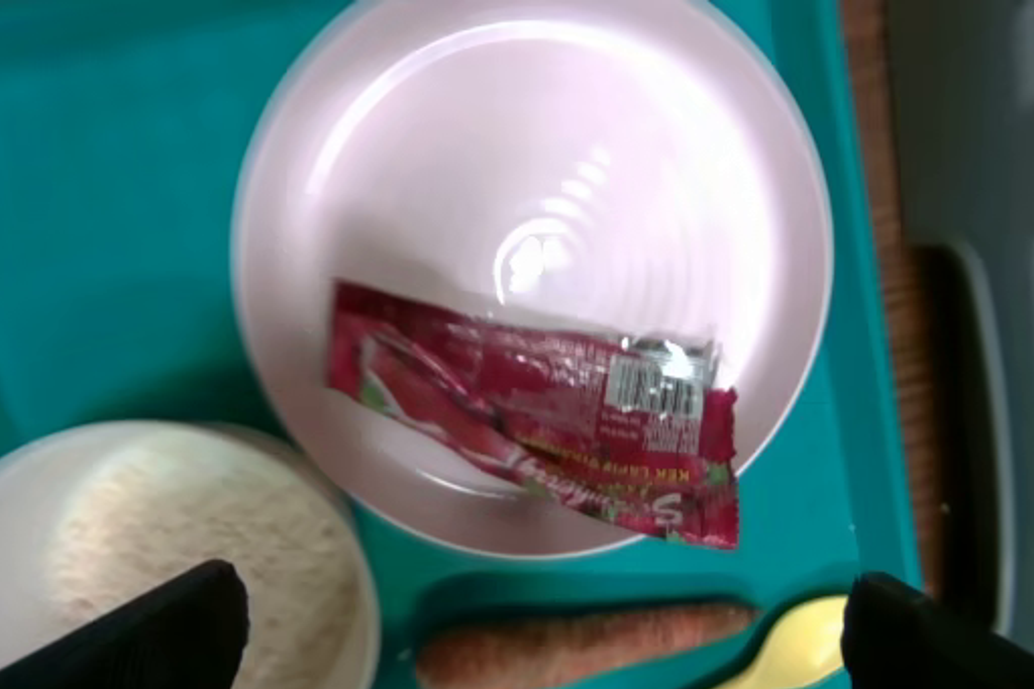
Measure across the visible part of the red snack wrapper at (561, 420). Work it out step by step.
True size ≈ 13.2 cm
Edges: (328, 378), (734, 452)
Apparent size = √((734 − 328)² + (452 − 378)²) = 413 px
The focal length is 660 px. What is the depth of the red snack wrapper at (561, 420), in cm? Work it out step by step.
Depth = focal length × true size / apparent size = 660 × 13.2 / 413 = 21.1 cm
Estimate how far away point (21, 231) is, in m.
0.202
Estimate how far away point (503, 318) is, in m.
0.222
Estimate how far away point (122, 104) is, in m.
0.201
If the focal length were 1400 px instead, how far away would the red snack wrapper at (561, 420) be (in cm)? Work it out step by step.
Depth = focal length × true size / apparent size = 1400 × 13.2 / 413 = 44.7 cm
